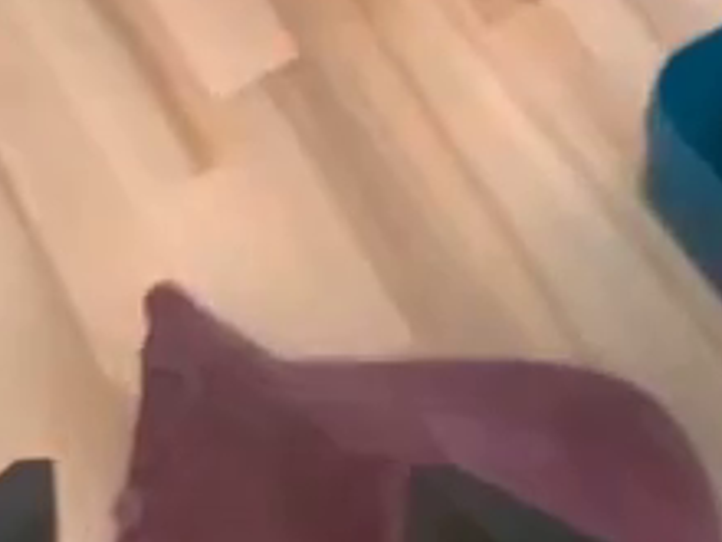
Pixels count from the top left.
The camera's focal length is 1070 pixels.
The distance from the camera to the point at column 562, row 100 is 0.448m.
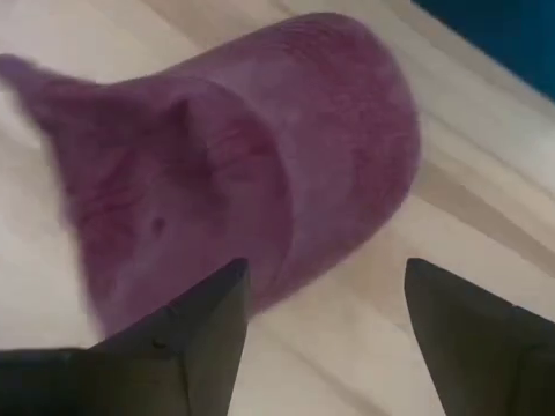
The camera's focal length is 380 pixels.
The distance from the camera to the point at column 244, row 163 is 0.175m.
